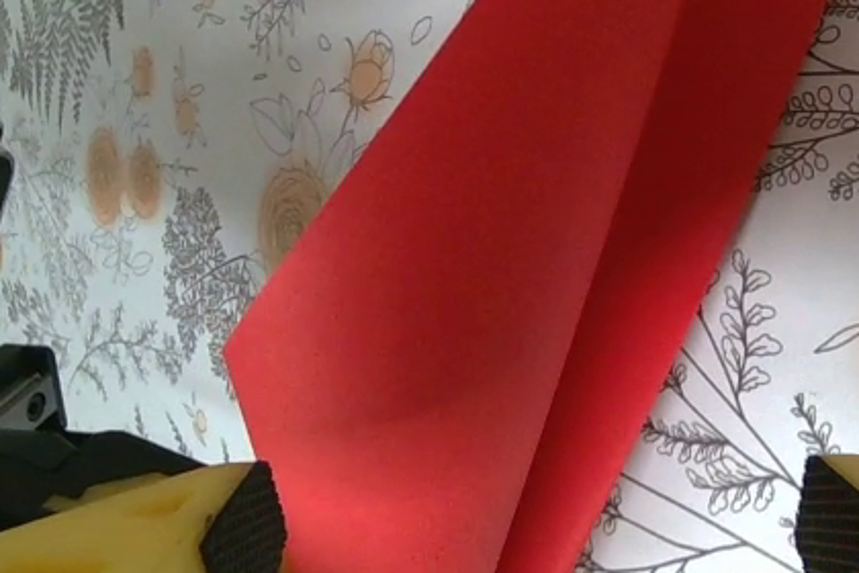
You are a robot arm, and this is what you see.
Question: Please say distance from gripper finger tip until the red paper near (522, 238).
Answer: 0.030 meters away.

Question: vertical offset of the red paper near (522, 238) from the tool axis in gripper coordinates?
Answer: You'd move 0.028 meters up.

